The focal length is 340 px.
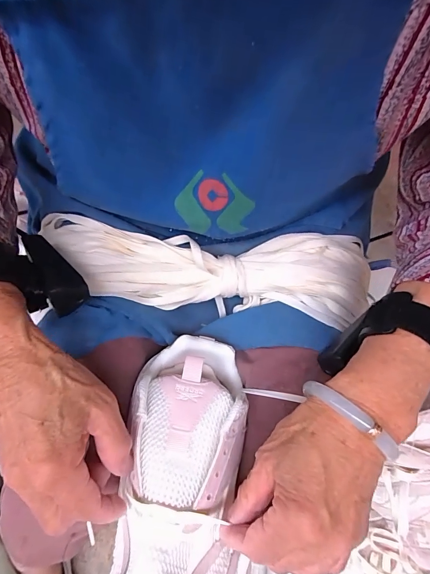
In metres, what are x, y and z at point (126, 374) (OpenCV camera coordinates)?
(-0.078, 0.078, 0.289)

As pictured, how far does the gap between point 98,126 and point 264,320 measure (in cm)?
20.8

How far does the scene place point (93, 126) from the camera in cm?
23.6

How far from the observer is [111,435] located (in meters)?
0.212

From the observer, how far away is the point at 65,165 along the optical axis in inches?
10.78

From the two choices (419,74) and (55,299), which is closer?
(419,74)

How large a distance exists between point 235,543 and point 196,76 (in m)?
0.279

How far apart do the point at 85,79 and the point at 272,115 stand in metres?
0.114

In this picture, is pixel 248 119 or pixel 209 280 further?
pixel 209 280

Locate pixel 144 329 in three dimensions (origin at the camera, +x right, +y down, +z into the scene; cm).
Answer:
(-7.0, 4.3, 32.7)

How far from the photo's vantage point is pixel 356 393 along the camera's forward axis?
7.93 inches

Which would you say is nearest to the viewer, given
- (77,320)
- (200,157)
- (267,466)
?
(267,466)

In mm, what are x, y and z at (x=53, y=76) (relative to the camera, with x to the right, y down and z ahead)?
(-95, -121, 207)

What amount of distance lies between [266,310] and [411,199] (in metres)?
0.149

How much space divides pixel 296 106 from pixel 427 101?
0.078m

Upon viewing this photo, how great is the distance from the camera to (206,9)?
17.8 cm

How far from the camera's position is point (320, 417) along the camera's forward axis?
0.200 meters

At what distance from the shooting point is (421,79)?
213 mm

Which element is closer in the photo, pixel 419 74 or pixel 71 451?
pixel 71 451

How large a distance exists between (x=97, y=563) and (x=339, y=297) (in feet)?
2.023

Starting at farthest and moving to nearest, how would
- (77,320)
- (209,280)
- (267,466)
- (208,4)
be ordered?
1. (209,280)
2. (77,320)
3. (267,466)
4. (208,4)

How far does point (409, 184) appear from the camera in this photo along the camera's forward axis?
0.291 m

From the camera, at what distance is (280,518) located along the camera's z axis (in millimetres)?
177
